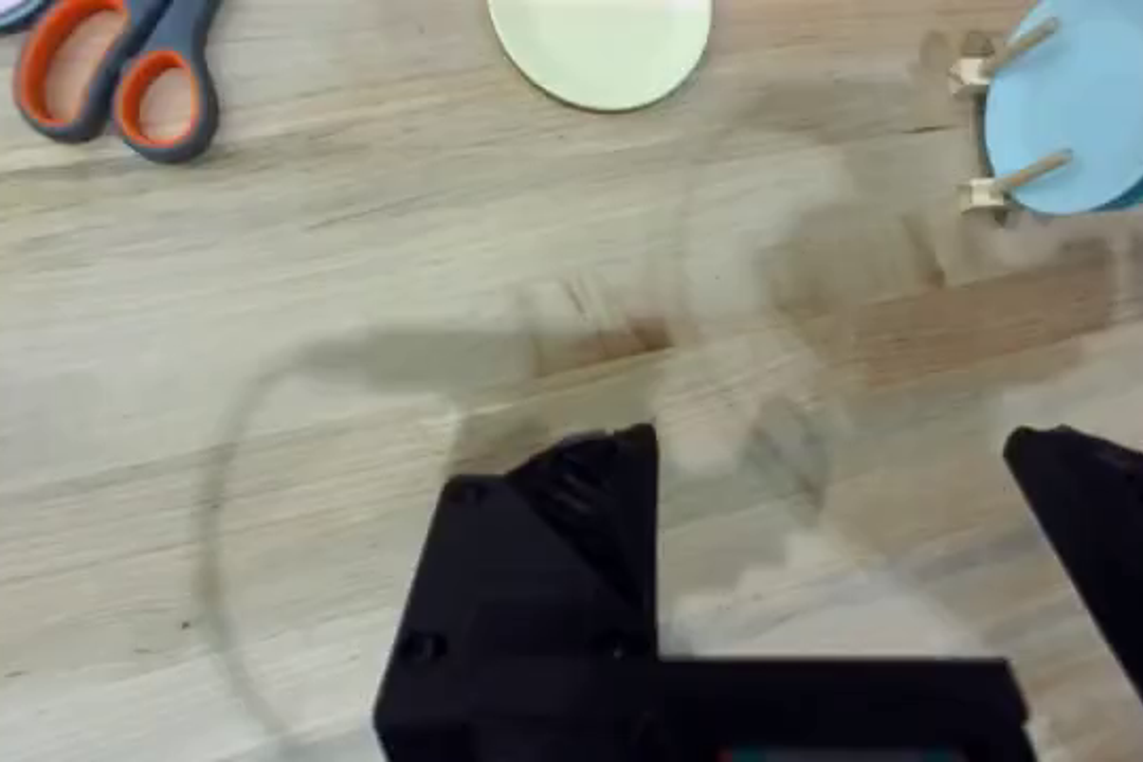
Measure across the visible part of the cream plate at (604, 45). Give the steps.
Real size ≈ 10.0 cm
Opposite edges: (506, 56), (701, 56)
Size in the image = 701 - 506 = 195 px
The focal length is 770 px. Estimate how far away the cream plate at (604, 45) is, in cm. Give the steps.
Distance = focal length · real size / size in the image = 770 · 10.0 / 195 = 39.5 cm
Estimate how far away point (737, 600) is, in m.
0.406
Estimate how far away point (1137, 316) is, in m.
0.468
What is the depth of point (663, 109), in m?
0.405
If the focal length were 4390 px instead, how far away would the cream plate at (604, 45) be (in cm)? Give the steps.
Distance = focal length · real size / size in the image = 4390 · 10.0 / 195 = 225.1 cm
